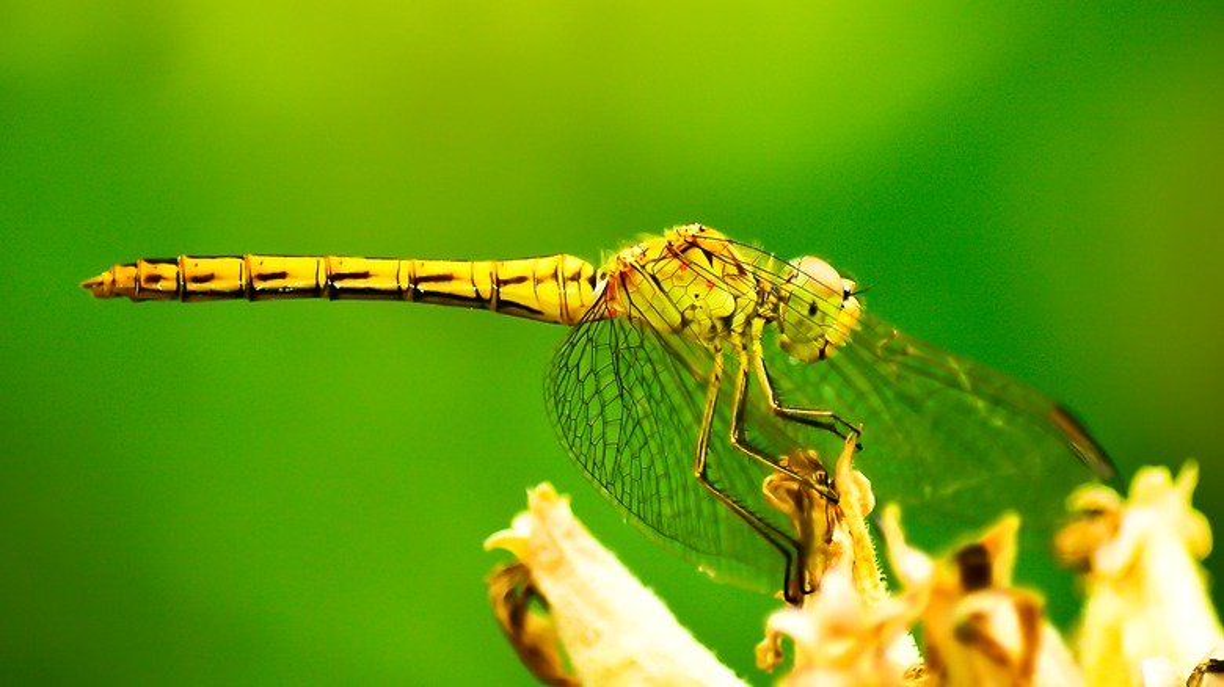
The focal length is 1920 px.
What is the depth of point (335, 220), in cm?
11.7
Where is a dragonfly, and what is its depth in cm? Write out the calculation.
Pixel: (717, 389)
Endpoints: (90, 279), (1110, 476)
Span in pixels = sqrt((1110 - 90)**2 + (476 - 279)**2) = 1039 px
Real span ~ 5.0 cm
Distance = focal length * real span / span in pixels = 1920 * 5.0 / 1039 = 9.2 cm
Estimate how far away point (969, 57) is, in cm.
12.2
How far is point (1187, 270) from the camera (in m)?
0.121
